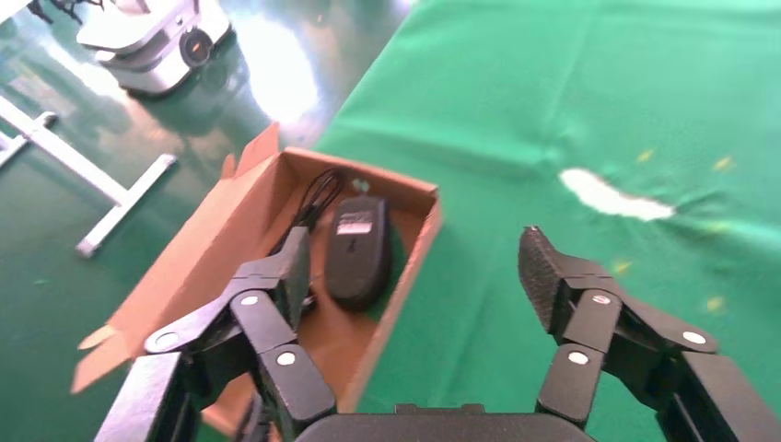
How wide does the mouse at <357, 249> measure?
5.6 centimetres

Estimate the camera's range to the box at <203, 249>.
37.5 centimetres

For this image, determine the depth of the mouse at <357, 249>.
34.0 centimetres

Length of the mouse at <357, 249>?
10.3 centimetres

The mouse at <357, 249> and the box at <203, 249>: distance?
15.2 centimetres

